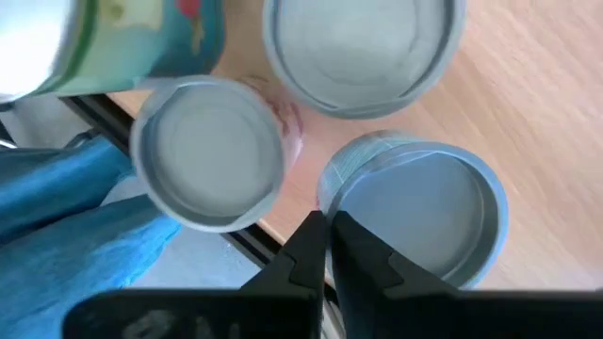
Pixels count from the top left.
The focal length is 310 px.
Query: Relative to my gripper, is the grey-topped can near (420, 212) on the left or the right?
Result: Right
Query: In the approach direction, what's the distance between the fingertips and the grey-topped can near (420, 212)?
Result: 0.007m
